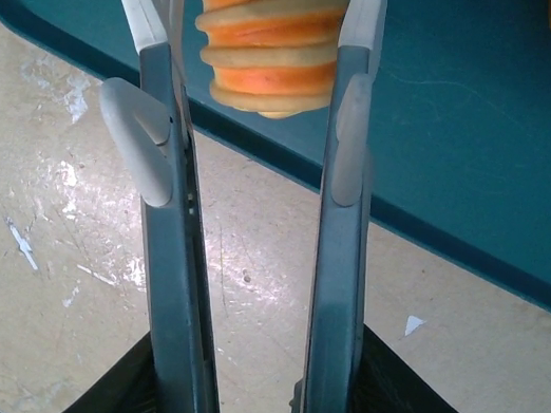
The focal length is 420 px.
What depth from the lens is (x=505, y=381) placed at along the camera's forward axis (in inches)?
9.68

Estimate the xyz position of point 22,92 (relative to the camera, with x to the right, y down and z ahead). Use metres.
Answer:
(-0.140, -0.063, 0.219)

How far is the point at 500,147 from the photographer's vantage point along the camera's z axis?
0.198 metres

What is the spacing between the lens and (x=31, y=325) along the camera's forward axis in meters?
0.272

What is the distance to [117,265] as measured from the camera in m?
0.248

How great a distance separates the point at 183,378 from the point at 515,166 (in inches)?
7.47

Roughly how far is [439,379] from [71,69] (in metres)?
0.273

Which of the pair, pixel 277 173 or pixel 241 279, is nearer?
pixel 277 173

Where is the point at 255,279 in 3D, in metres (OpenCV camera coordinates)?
(-0.012, 0.042, 0.241)

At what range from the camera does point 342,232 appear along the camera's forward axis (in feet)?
0.251

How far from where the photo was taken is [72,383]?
285mm

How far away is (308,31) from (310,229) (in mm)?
115

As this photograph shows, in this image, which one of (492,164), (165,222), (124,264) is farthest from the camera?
(124,264)

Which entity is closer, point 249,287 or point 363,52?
point 363,52

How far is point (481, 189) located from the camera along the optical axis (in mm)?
206

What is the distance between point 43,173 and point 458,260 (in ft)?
0.765

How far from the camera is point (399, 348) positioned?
9.68 inches

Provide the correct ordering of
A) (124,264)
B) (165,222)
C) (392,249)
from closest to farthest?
1. (165,222)
2. (392,249)
3. (124,264)

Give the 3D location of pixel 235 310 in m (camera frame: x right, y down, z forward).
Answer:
(-0.024, 0.062, 0.249)

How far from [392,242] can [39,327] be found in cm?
23.6

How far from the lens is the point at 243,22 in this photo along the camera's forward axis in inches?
5.41

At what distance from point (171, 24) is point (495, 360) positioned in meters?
0.249

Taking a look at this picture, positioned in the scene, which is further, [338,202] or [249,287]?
[249,287]
